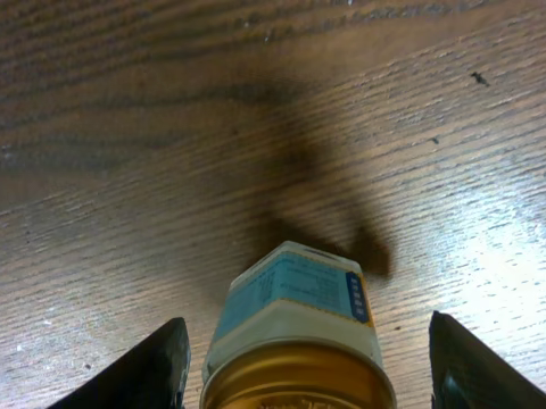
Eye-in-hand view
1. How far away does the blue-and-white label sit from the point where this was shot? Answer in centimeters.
roughly 8.8 cm
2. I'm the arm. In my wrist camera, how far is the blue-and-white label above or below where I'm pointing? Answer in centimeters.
1.8 cm up
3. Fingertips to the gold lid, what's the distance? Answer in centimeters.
roughly 2.8 cm
